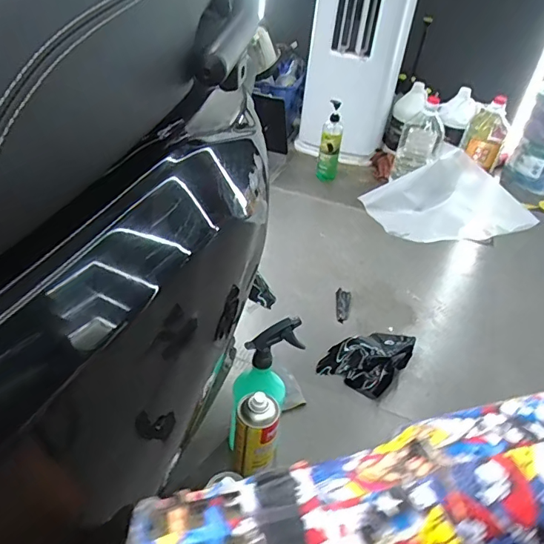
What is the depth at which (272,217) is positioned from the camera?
147.8cm

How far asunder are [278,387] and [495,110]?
4.850ft

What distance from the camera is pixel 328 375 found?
3.595ft

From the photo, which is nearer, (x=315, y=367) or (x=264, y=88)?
(x=315, y=367)

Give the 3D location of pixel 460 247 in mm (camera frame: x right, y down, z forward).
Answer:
(630, -83, 1612)

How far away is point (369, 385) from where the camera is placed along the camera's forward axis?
1090mm

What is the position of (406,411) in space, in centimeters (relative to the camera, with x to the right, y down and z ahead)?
(29.5, 30.6, 105.7)

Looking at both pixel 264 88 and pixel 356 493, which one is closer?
pixel 356 493

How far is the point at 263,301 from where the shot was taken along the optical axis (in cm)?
132.3

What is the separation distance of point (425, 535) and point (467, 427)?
0.160 ft

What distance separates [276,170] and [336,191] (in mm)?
244

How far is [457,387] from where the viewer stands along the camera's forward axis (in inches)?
43.62

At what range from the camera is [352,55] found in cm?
174.7

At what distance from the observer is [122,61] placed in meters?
0.276

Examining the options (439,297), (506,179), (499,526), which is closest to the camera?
(499,526)

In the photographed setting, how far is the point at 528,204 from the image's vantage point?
186.3 cm

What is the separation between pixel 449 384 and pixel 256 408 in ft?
1.954

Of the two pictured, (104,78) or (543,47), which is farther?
(543,47)

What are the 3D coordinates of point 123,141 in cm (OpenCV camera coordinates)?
(-8.7, -7.7, 28.4)

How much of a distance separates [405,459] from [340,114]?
1.699 metres

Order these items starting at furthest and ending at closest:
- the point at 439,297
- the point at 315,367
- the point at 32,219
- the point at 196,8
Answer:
1. the point at 439,297
2. the point at 315,367
3. the point at 196,8
4. the point at 32,219

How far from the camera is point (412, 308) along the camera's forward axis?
4.333ft

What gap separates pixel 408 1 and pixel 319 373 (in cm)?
133.3
